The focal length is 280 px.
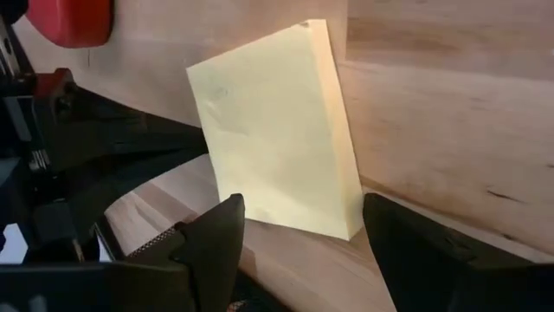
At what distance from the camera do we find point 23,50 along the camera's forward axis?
38.4 centimetres

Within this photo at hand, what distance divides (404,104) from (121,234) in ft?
1.82

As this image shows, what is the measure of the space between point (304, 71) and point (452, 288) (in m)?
0.07

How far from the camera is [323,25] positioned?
90 millimetres

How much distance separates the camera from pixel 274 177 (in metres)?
0.13

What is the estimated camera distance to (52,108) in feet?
0.40

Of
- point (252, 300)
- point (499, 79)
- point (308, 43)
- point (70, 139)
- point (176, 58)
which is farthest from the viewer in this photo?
point (252, 300)

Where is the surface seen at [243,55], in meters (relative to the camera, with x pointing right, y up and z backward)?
(-0.015, 0.040, -0.112)

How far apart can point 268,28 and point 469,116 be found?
0.07 meters

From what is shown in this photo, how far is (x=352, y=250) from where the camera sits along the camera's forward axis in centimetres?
13.0

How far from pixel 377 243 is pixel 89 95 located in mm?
148

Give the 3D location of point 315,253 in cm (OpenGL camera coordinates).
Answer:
(1.8, -5.1, -15.0)

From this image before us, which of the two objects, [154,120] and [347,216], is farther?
[154,120]

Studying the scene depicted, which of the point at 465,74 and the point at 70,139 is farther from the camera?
the point at 70,139

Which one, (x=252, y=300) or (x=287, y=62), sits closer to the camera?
(x=287, y=62)

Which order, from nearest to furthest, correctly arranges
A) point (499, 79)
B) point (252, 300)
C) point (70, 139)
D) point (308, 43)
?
1. point (499, 79)
2. point (308, 43)
3. point (70, 139)
4. point (252, 300)

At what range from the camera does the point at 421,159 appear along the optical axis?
0.09 metres

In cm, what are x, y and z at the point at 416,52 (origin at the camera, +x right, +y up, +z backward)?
(3.8, 2.9, -7.8)

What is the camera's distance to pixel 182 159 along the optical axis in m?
0.16

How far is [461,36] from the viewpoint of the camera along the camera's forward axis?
70 mm

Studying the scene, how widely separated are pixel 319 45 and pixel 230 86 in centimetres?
4.8

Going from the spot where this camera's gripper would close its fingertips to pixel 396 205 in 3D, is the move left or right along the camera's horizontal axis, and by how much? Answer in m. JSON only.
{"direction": "right", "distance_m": 0.027}

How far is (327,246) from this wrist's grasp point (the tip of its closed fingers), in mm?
42

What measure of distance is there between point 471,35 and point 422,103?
2.1cm

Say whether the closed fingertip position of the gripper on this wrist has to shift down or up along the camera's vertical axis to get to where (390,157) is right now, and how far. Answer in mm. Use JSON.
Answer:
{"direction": "up", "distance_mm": 18}

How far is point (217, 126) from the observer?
5.56 inches

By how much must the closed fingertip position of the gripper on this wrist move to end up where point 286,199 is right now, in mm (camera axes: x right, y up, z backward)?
(-9, -1, -19)
